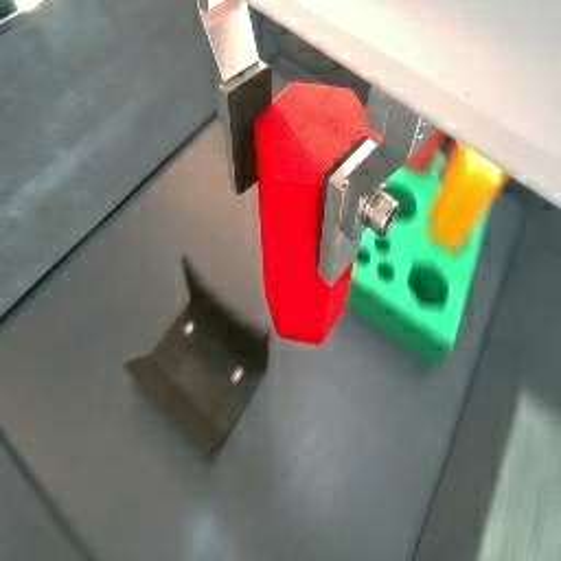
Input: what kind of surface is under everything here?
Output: flat dark grey surface
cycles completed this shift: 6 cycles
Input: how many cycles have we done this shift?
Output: We've done 6 cycles this shift.
Input: What is the distance between the camera and the point at x=417, y=310?
Output: 15.7 in
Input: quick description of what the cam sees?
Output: A gripper is holding a red faceted peg above a grey surface, with a dark angled bracket below and a green block with holes and an orange piece behind.
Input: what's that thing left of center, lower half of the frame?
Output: It's a dark angled bracket with two screws in it.
